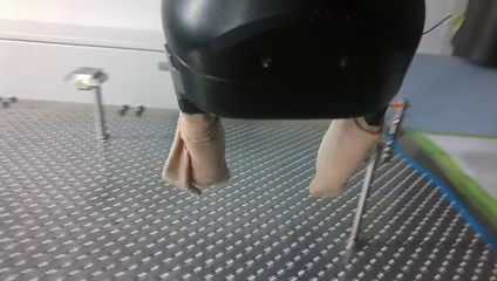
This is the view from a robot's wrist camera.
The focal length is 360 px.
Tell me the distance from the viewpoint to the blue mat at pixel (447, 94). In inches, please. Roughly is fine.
39 inches
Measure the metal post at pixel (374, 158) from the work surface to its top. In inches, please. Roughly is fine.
5 inches
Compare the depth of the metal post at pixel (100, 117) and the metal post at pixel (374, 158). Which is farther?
the metal post at pixel (100, 117)
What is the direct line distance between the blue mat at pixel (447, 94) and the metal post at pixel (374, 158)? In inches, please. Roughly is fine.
31 inches
